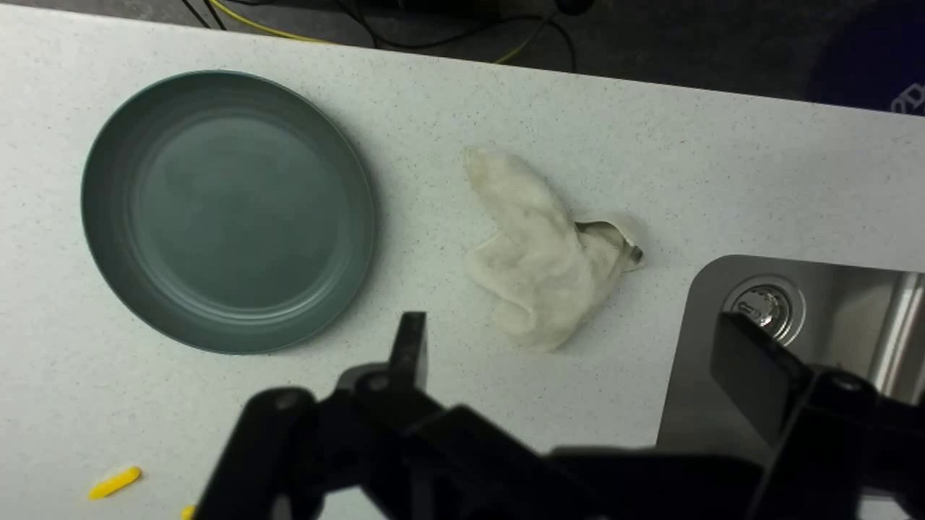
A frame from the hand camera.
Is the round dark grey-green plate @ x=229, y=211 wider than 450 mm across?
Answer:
No.
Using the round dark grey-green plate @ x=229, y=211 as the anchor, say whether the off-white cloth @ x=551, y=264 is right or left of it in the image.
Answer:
right
